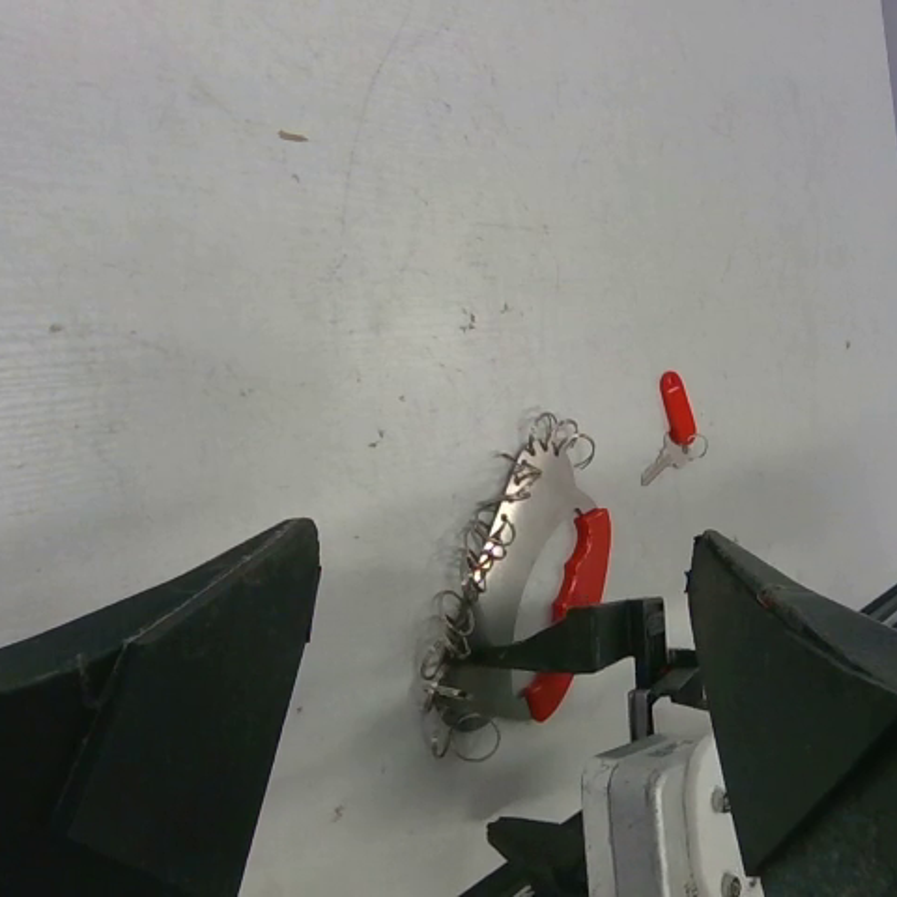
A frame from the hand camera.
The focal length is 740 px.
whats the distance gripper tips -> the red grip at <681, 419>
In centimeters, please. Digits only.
33.9
